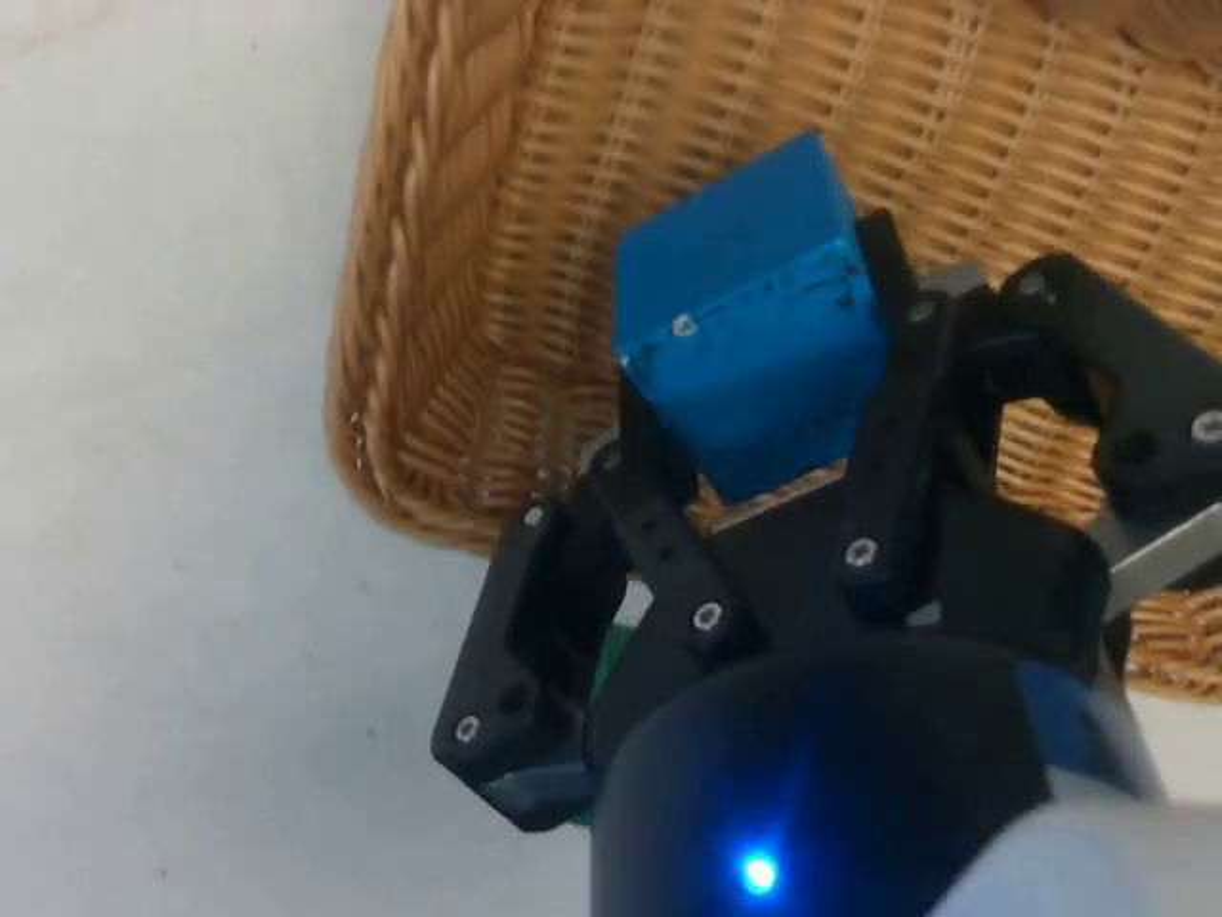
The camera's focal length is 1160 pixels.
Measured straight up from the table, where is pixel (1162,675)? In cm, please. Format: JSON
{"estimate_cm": 6.6}
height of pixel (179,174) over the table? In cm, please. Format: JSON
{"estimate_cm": 0.0}
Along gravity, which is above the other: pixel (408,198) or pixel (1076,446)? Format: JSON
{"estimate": "pixel (408,198)"}
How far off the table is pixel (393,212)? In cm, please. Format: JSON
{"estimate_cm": 6.4}
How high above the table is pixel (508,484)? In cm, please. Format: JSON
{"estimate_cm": 5.2}
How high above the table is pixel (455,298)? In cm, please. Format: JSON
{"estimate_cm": 2.6}
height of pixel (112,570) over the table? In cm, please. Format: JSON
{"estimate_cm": 0.0}
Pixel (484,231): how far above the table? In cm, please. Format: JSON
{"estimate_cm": 1.5}
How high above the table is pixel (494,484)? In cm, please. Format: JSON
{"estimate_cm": 5.3}
